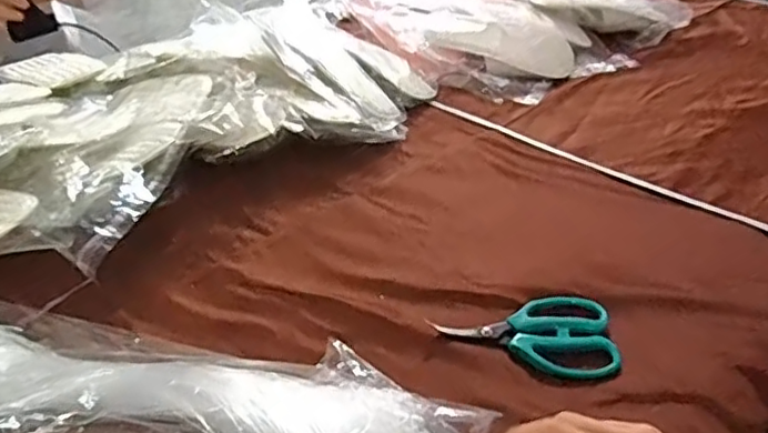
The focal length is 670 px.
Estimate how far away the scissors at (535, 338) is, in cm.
55.1
